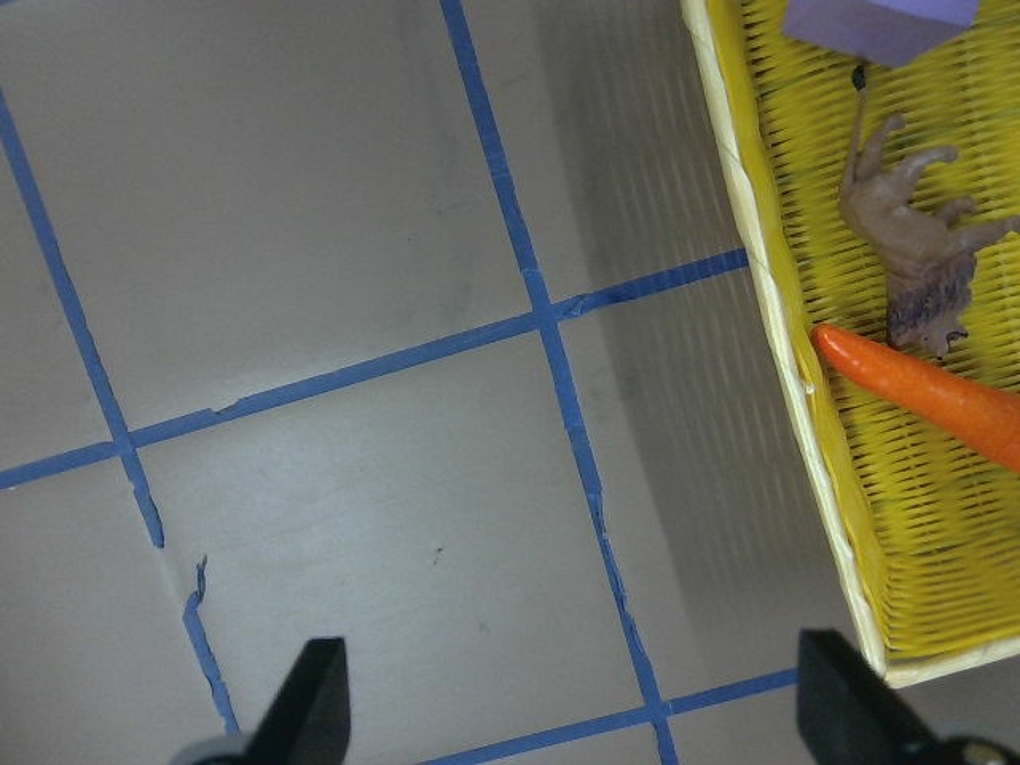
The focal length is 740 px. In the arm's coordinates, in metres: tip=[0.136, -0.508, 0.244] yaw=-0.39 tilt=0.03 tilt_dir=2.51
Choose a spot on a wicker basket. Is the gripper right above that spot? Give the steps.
Wicker basket: at (918, 513)
Where the gripper would land: (551, 449)
Error right in the image ≈ 0.191 m
Error up in the image ≈ -0.037 m
Image right, in the arm's axes = (cos(yaw), sin(yaw)) = (cos(-0.39), sin(-0.39)) = (0.925, -0.380)
Image up, in the arm's axes = (-sin(yaw), cos(yaw)) = (0.380, 0.925)
Move = error right * image right + error up * image up = 0.191 * (0.925, -0.380) + (-0.037) * (0.380, 0.925) = (0.163, -0.107) m
New position = tip + move = (0.136, -0.508) + (0.163, -0.107) = (0.299, -0.615) m
Distance to move = sqrt(0.163^2 + (-0.107)^2) = 0.195 m
Lined up (within 0.02 m)? 0.195 >= 0.02, so no
